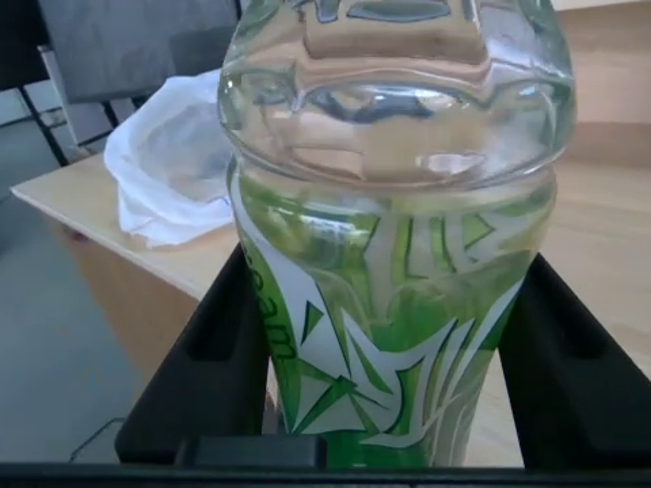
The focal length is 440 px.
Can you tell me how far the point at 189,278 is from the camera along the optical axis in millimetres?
491

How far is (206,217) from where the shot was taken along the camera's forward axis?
56.3cm

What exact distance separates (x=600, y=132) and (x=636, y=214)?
0.677 feet

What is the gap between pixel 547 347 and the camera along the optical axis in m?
0.081

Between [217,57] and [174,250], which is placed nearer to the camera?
[174,250]

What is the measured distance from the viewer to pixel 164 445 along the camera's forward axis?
0.219 ft

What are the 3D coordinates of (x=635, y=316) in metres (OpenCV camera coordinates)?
(0.217, 0.051, 0.297)

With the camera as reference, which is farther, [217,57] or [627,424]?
[217,57]

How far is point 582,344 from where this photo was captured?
81 millimetres

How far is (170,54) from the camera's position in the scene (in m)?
0.911

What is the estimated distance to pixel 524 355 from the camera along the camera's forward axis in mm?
89

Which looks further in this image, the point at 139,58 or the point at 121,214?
the point at 139,58

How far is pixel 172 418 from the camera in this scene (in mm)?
70

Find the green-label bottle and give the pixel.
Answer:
(389,258)

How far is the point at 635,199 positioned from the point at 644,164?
0.256 feet

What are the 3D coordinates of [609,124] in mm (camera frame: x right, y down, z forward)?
(369, -156, 551)
